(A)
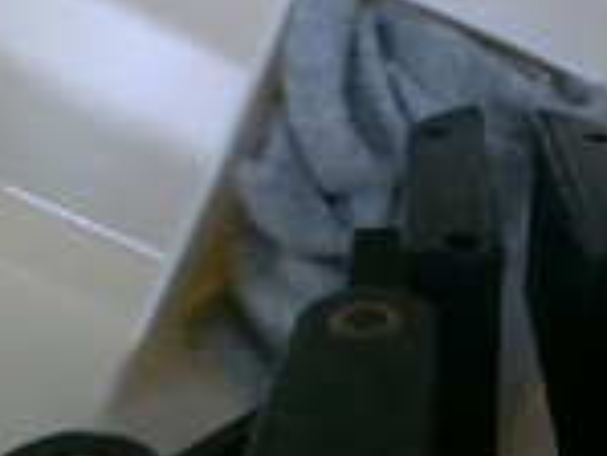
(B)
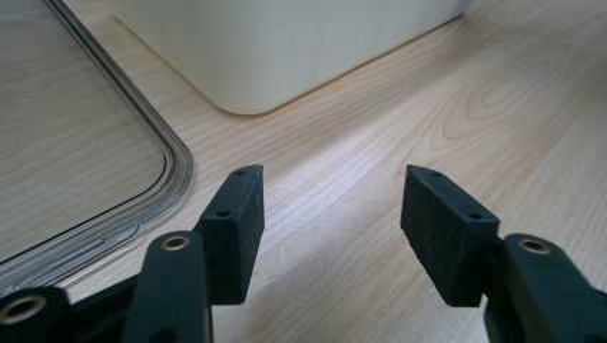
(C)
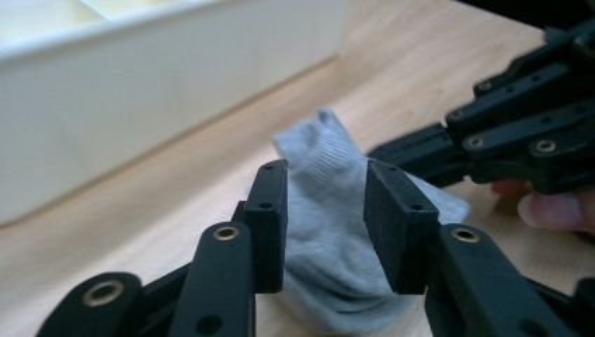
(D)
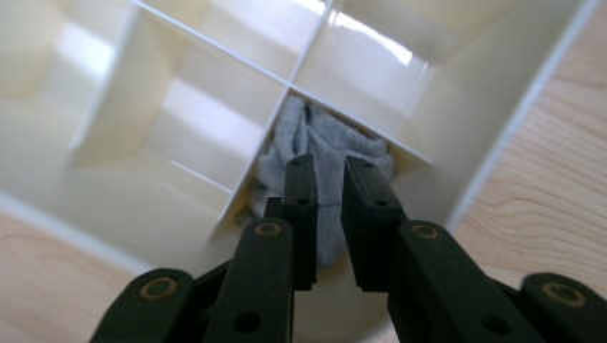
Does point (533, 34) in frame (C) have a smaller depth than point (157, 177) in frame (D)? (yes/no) No.
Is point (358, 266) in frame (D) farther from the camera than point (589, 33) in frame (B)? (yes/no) No.
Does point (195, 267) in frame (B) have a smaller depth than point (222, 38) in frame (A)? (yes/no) Yes.
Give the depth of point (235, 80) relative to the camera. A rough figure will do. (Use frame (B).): 16 centimeters.
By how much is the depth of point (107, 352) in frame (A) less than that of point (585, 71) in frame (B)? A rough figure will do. 11 centimeters.
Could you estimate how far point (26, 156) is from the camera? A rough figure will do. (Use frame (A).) 16 centimeters.
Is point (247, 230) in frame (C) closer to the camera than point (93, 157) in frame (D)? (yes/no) Yes.
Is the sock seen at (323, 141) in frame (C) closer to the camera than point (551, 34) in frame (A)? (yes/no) Yes.
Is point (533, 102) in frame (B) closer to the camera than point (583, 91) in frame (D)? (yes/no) No.
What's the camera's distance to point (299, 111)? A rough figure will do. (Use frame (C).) 22 centimeters.
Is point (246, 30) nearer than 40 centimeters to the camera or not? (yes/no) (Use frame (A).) Yes.
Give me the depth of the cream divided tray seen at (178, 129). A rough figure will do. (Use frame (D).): 16 centimeters.
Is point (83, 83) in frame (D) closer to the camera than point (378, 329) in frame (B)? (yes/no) No.
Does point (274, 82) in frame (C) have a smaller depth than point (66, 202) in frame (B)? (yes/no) No.
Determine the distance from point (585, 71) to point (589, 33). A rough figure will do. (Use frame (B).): 9 centimeters.
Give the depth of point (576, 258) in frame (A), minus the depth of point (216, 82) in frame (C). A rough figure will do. -11 centimeters.
